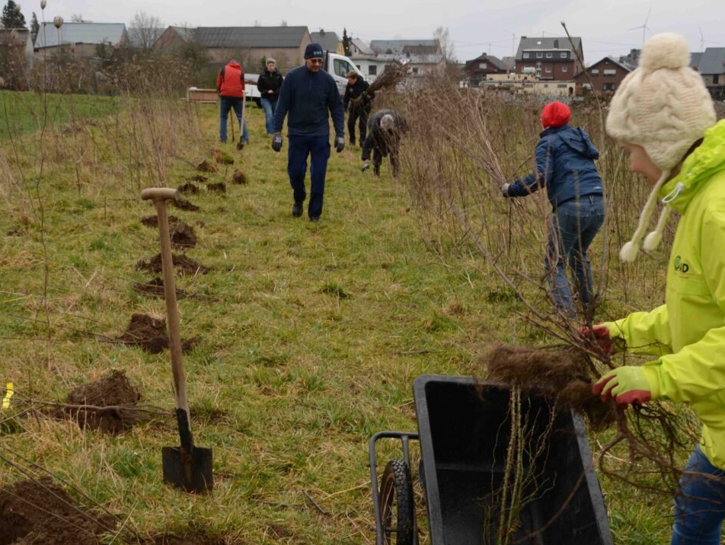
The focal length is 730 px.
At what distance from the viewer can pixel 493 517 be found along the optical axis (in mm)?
2647

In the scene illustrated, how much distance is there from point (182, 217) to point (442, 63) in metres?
3.45

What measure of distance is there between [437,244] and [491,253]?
87 centimetres

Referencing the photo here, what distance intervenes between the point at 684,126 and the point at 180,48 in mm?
34412

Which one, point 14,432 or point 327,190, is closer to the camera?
point 14,432

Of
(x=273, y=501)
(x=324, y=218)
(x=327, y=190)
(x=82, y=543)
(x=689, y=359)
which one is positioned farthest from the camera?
(x=327, y=190)

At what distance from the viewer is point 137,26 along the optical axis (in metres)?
62.6

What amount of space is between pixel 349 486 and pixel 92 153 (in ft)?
27.8

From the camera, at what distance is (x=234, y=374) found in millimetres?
4143

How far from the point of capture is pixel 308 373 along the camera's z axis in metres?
4.19

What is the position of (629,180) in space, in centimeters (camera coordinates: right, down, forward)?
(230, -79, 634)

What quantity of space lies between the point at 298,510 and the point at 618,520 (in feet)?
4.30

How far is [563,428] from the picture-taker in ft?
8.11

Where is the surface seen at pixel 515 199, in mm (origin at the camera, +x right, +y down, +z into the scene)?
(939, -452, 4527)

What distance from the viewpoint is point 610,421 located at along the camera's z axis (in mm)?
2189

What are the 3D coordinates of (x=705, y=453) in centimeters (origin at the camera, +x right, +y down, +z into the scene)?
(91, 48, 196)

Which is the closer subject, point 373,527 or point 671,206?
point 671,206

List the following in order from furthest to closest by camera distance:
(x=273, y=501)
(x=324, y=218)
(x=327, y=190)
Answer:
1. (x=327, y=190)
2. (x=324, y=218)
3. (x=273, y=501)

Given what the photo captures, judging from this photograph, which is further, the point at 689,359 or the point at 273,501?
the point at 273,501

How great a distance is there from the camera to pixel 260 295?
5645mm

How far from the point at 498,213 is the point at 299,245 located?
80.8 inches

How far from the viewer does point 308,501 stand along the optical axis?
304 centimetres

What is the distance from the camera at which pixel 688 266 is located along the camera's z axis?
1.83 metres
